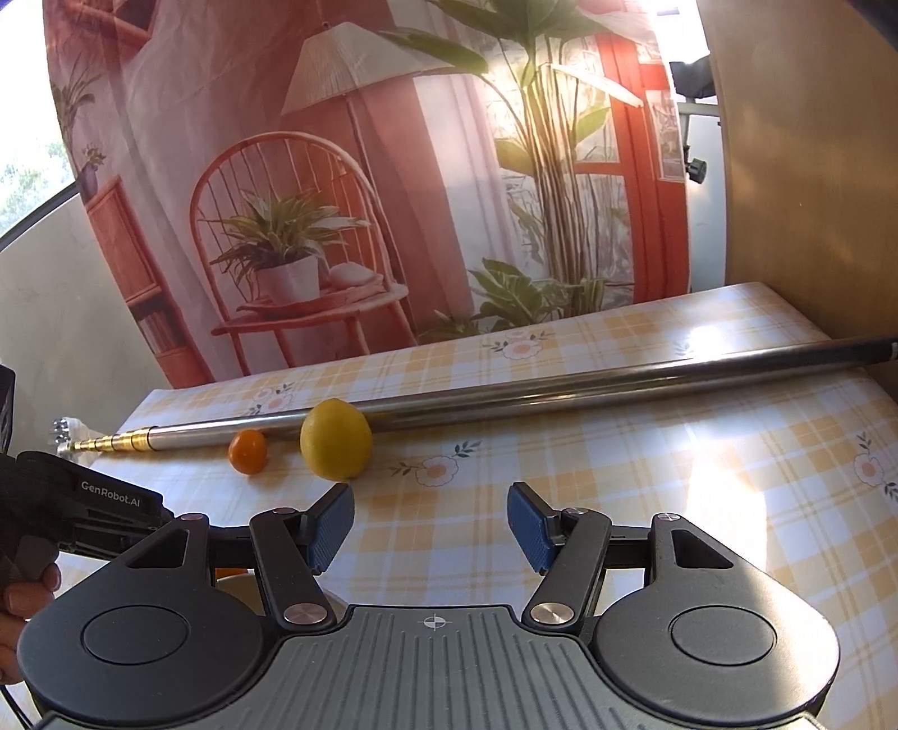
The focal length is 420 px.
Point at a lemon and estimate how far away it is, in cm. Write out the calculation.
Pixel: (335, 437)
Edge pixels: (321, 476), (351, 405)
Apparent span = √((351 − 321)² + (476 − 405)²) = 77 px
Real span ≈ 5.7 cm
Distance from the camera = focal length × real span / apparent span = 420 × 5.7 / 77 = 31.1 cm
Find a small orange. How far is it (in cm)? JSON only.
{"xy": [247, 452], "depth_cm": 33.7}
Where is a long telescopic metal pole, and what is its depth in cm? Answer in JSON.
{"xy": [634, 383], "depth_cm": 28.4}
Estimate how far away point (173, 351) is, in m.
0.905
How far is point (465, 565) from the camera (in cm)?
23.0
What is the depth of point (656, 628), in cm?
4.8
